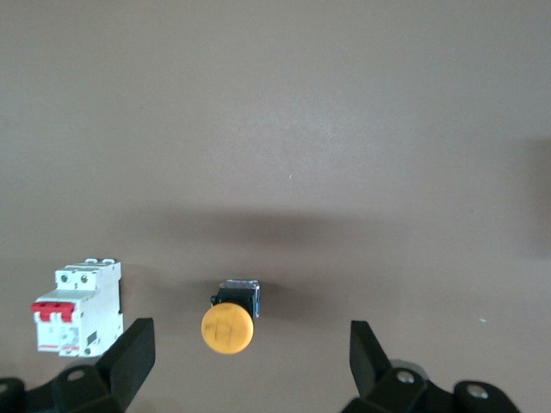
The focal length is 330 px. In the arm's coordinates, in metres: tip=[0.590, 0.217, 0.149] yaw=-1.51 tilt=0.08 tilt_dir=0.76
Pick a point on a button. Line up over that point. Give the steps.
Button: pixel (228, 327)
Going straight down, the gripper lands at: (273, 261)
Gap right in the picture ≈ -0.029 m
Gap up in the picture ≈ -0.034 m
Picture right, in the arm's axes = (cos(yaw), sin(yaw)) = (cos(-1.51), sin(-1.51)) = (0.061, -0.998)
Picture up, in the arm's axes = (-sin(yaw), cos(yaw)) = (0.998, 0.061)
Move = gap right × picture right + gap up × picture up = -0.029 × (0.061, -0.998) + (-0.034) × (0.998, 0.061) = (-0.036, 0.027) m
Goal = tip + move = (0.590, 0.217) + (-0.036, 0.027) = (0.554, 0.244) m
Length of the move = √((-0.036)² + 0.027²) = 0.045 m
Lined up to begin with (within 0.02 m)? 0.045 ≥ 0.02, so no
